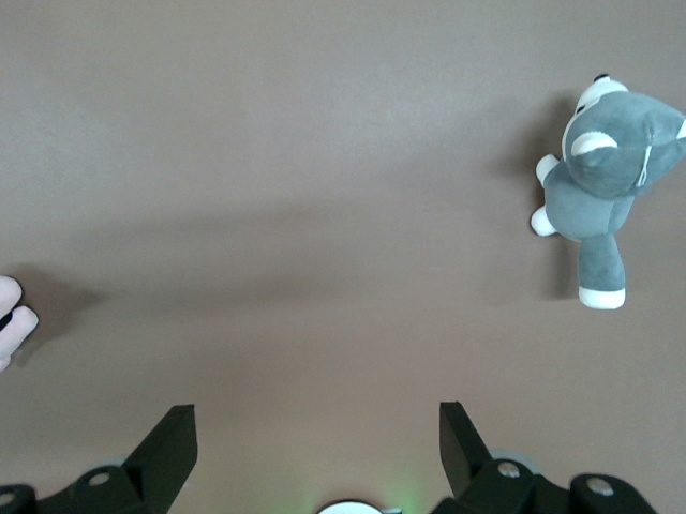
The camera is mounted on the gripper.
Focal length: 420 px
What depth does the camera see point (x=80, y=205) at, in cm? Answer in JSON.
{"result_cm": 58.0}
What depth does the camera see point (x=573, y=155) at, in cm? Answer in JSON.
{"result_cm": 44.3}
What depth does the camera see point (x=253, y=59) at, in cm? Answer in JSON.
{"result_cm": 53.6}
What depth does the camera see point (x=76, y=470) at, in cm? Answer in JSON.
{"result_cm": 68.8}
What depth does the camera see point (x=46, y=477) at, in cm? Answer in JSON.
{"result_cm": 69.0}
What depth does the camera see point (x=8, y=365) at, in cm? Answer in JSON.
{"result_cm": 63.9}
